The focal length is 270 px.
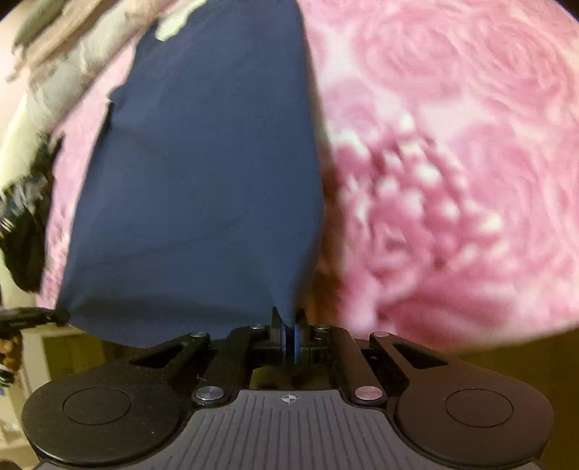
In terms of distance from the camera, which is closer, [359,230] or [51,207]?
[359,230]

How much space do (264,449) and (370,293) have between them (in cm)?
18.1

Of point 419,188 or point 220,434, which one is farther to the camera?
point 419,188

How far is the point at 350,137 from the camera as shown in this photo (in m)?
0.226

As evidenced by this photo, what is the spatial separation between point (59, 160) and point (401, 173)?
102.1 centimetres

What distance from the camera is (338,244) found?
0.221 meters

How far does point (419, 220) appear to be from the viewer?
0.654 feet

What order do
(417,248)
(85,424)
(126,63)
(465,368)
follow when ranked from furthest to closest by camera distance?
(126,63), (417,248), (465,368), (85,424)

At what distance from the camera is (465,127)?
0.590ft

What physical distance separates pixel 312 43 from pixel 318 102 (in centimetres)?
10.2

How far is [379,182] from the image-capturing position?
214mm

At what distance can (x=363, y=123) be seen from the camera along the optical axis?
0.222m

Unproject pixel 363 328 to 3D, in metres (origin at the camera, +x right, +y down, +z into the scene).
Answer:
(0.065, 0.065, 0.205)

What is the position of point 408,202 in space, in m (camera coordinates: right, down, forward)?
(0.104, -0.037, 0.203)

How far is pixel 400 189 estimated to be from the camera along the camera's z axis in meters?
0.207

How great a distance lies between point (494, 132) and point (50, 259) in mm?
987

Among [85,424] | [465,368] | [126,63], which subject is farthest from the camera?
[126,63]

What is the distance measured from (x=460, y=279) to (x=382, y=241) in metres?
0.073

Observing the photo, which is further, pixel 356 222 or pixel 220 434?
pixel 356 222

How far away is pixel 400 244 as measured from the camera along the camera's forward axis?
0.203m

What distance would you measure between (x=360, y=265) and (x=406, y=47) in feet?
0.762

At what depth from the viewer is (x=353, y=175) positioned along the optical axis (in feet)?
0.730

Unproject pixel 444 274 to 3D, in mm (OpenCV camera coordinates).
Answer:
(129, 21, 187)
